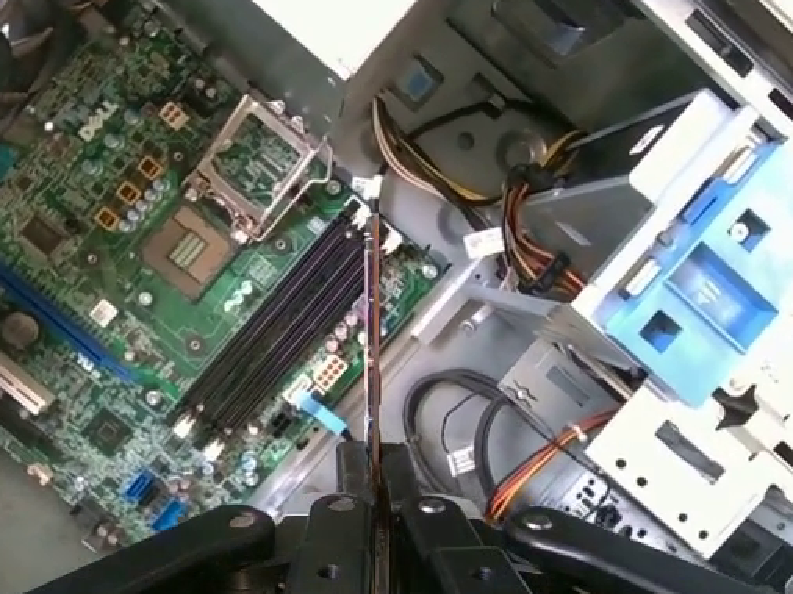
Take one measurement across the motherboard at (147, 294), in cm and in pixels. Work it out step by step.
True size ≈ 24.6 cm
Endpoints: (8, 451), (296, 128)
Apparent size = √((296 − 8)² + (451 − 128)²) = 433 px
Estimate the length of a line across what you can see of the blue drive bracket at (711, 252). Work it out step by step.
True size ≈ 4.4 cm
Endpoints: (675, 221), (777, 310)
Apparent size = √((777 − 675)² + (310 − 221)²) = 135 px
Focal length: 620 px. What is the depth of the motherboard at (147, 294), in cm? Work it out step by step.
Depth = focal length × true size / apparent size = 620 × 24.6 / 433 = 35.2 cm
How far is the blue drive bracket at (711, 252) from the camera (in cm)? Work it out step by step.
Depth = focal length × true size / apparent size = 620 × 4.4 / 135 = 20.2 cm
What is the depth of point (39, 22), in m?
0.258
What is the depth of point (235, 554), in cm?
10.3
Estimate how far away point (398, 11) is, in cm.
20.1
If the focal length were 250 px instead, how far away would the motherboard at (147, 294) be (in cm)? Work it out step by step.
Depth = focal length × true size / apparent size = 250 × 24.6 / 433 = 14.2 cm
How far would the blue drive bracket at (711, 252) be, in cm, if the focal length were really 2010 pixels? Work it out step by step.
Depth = focal length × true size / apparent size = 2010 × 4.4 / 135 = 65.5 cm
